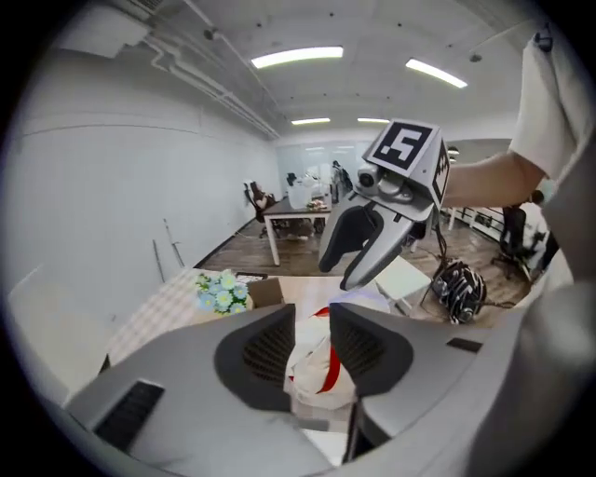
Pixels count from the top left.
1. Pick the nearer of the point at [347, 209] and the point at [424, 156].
The nearer one is the point at [424, 156].
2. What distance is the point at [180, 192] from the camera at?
Estimated at 147.6cm.
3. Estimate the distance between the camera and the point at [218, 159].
Looks like 210.8cm.
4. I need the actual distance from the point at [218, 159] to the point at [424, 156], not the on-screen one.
About 293.7cm, straight-line.
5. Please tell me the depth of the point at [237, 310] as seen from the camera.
28.2cm.
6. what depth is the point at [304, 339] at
That's 31.4cm.
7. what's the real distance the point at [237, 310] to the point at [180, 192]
210.0cm or so.
